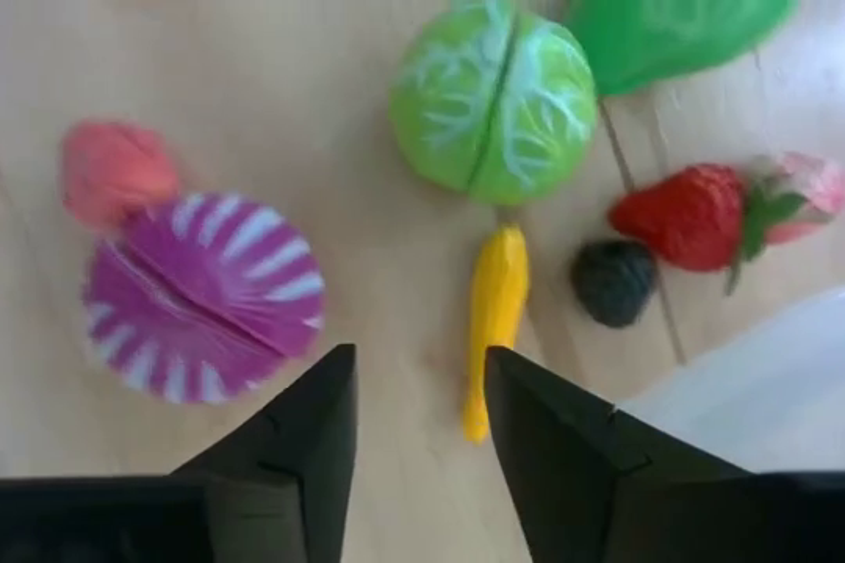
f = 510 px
- In 'from the camera, the strawberry at x=693, y=218 is on the ___ of the green ball', which option is correct, right or left?
Options: left | right
- right
- If a detector's box for the green ball landed squarely on the strawberry at x=693, y=218, is the box displaced to the left or right of where it belongs?
Options: left | right
- right
